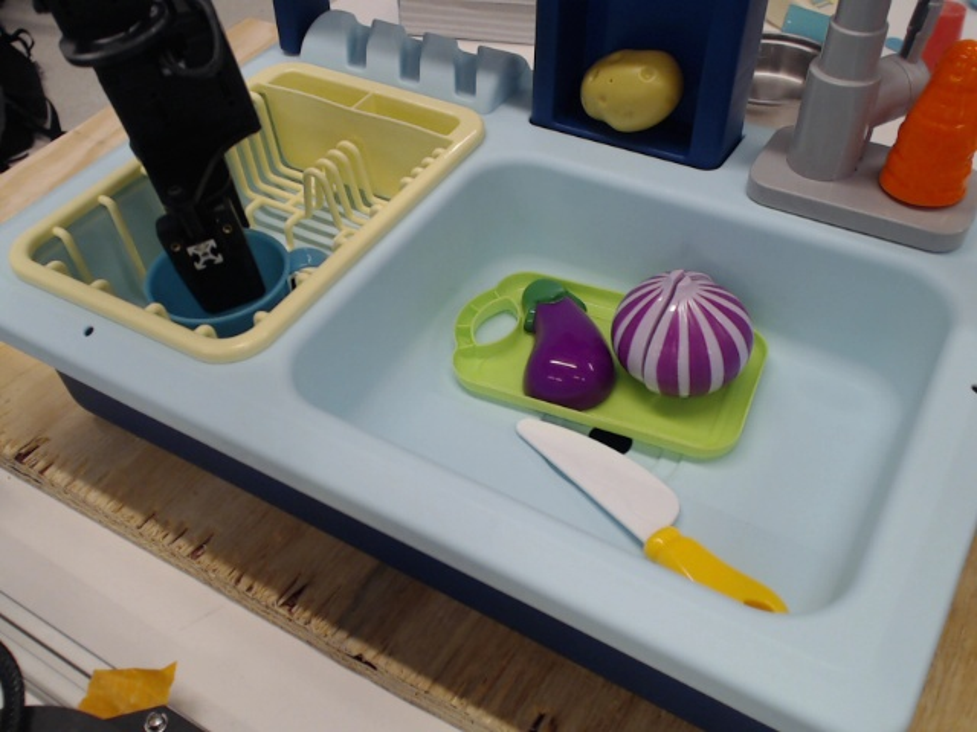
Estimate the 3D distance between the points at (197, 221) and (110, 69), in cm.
5.9
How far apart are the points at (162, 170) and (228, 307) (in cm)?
6.2
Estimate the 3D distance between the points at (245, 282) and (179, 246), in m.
0.036
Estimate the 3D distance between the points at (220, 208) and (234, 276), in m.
0.036
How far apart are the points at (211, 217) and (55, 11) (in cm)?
8.3
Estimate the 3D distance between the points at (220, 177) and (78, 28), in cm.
9.8
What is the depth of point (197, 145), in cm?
35.0
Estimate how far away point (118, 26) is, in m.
0.318
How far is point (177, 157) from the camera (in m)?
0.346
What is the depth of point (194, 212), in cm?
33.2
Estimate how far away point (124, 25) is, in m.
0.318
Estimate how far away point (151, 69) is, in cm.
32.8
